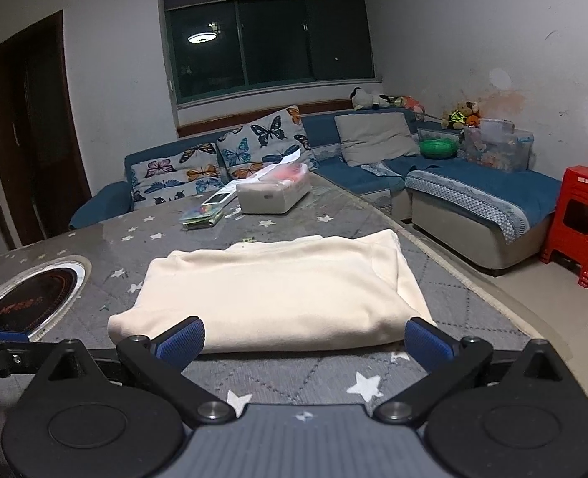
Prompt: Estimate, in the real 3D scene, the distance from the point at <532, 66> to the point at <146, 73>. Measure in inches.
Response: 101.5

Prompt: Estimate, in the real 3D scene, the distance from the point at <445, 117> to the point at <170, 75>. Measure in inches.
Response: 85.9

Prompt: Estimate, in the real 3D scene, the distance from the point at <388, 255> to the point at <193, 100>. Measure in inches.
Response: 108.1

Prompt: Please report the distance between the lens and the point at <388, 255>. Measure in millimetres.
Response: 298

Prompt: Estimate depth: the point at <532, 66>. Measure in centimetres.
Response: 124.1

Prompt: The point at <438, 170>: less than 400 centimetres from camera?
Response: yep

